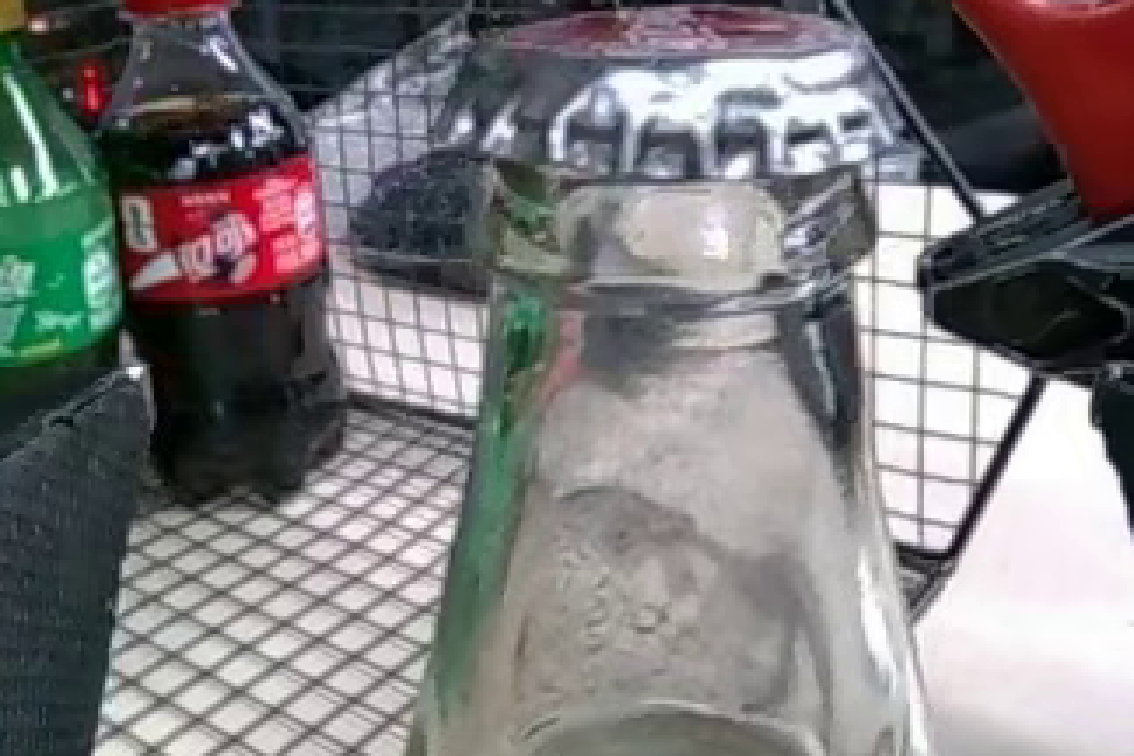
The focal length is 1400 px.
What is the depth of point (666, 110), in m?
0.094
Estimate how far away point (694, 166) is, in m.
0.094
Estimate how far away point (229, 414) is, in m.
0.393
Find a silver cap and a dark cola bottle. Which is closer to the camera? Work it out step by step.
Silver cap: pixel (631, 92), depth ≈ 9.5 cm
Dark cola bottle: pixel (204, 145), depth ≈ 36.9 cm
Depths: 9.5 < 36.9
Answer: silver cap
